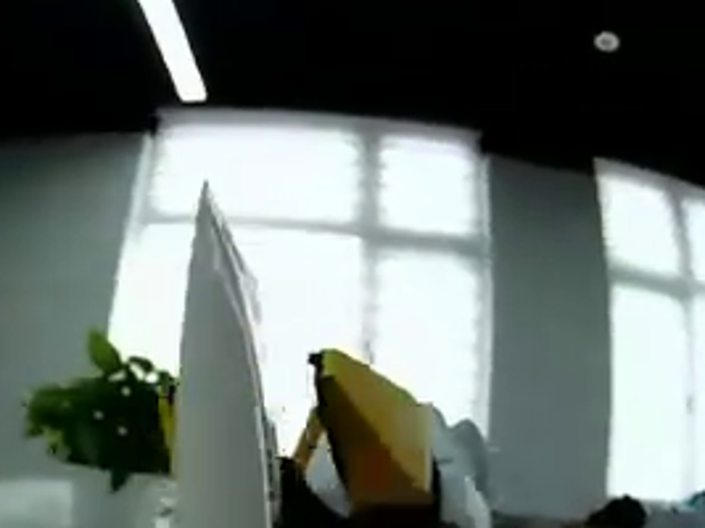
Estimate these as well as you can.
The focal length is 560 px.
the spot at pixel 545,389 depth value (metres) = 2.44
sensor-to-spot at pixel 378,315 distance (metres) = 2.56
distance from the spot at pixel 503,410 to the spot at pixel 378,315 (metres) = 0.71
the spot at pixel 196,88 observed depth (metres) = 2.47
straight-line distance the spot at pixel 592,341 to the spot at pixel 196,88 (metres) = 2.18
the spot at pixel 503,410 range from camera (metres) = 2.40
est. distance the spot at pixel 545,389 to the spot at pixel 236,130 (metres) = 1.98
depth of the spot at pixel 143,275 (metres) = 2.54
